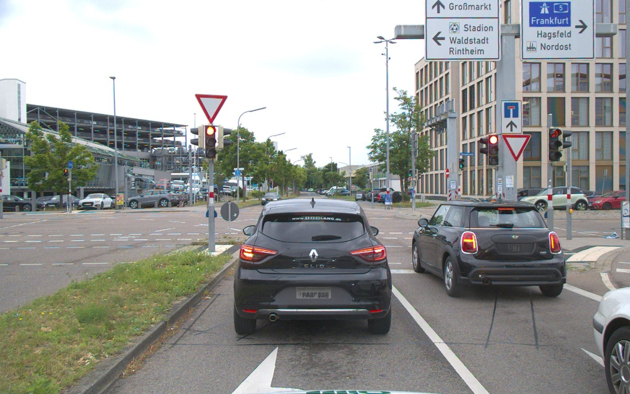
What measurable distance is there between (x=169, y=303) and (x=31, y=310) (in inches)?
60.9

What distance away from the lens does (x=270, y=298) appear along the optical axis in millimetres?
5301

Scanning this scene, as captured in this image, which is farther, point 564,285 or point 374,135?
point 374,135

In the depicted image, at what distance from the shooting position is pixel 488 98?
64869mm

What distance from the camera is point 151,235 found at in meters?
19.6

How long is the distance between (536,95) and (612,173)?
38.6 ft

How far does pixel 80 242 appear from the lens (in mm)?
17172

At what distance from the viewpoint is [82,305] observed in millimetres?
6579

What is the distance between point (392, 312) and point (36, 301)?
516cm

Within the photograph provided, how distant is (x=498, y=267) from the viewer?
7.52m

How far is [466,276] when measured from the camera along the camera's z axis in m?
7.71

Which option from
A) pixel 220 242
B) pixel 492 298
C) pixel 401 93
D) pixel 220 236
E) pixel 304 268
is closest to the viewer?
pixel 304 268

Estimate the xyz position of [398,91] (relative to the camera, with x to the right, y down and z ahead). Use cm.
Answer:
(842, -1050, 5731)

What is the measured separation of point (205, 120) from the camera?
1558 cm

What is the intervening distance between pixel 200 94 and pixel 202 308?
303 inches

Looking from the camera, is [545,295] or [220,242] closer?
[545,295]

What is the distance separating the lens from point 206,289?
7906 mm

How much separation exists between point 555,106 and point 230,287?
185 ft

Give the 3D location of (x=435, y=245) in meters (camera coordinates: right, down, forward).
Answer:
(1.71, 0.73, 7.85)

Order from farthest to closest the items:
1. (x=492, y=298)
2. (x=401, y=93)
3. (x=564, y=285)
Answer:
(x=401, y=93), (x=564, y=285), (x=492, y=298)

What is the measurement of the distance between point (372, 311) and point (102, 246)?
12720 mm

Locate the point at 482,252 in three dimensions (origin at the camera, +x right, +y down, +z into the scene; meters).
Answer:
(2.33, 0.81, 7.61)

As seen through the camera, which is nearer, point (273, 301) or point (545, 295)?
point (273, 301)
